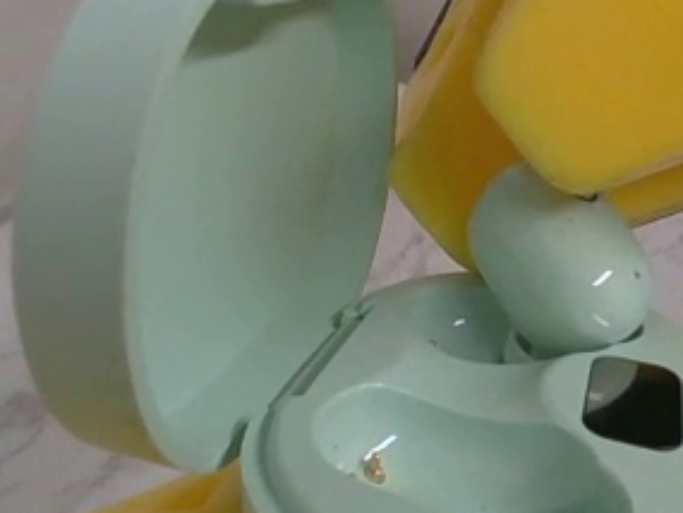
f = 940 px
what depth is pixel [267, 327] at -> 9.6 cm or so.
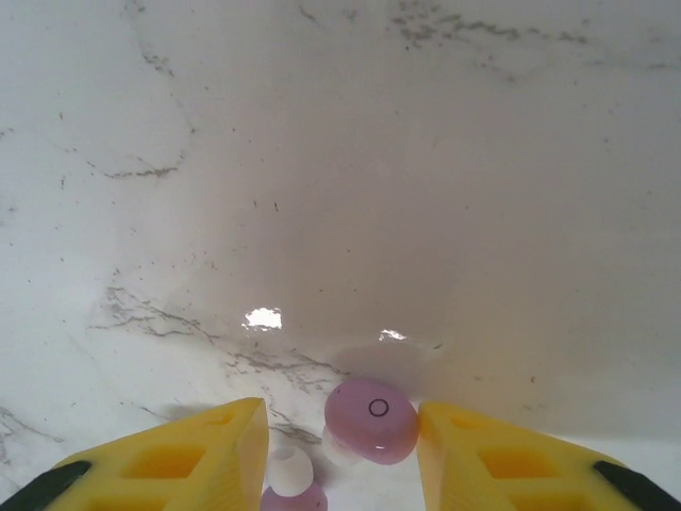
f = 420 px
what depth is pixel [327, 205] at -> 8.5 cm or so.
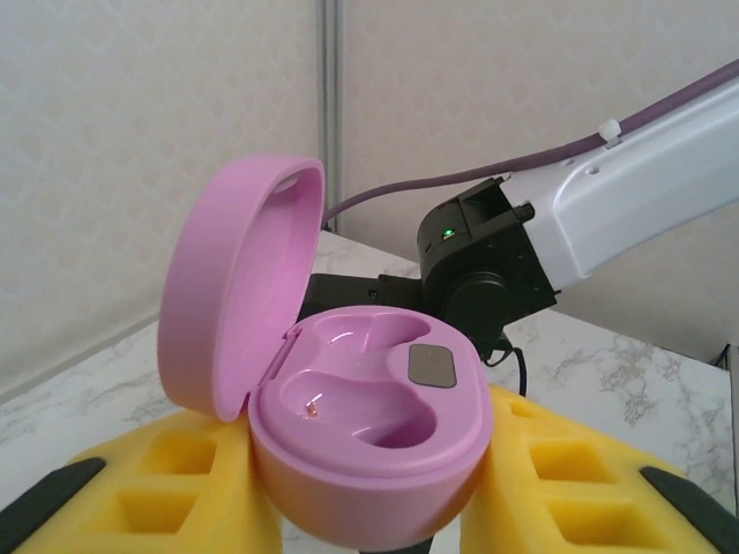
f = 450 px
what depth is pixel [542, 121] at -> 68.4 cm or so.
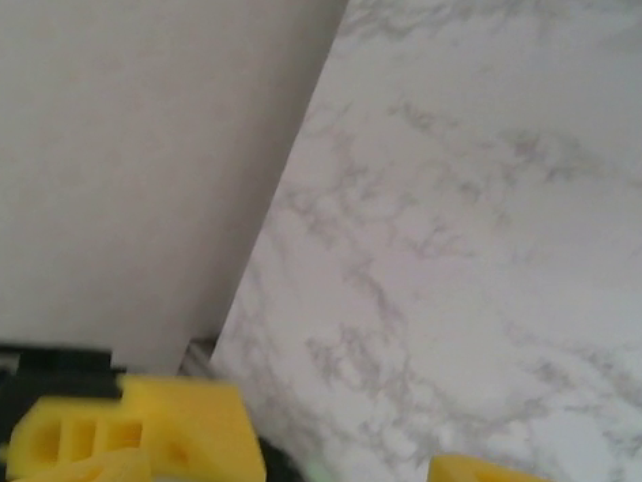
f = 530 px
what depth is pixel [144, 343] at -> 72.0 cm or so.
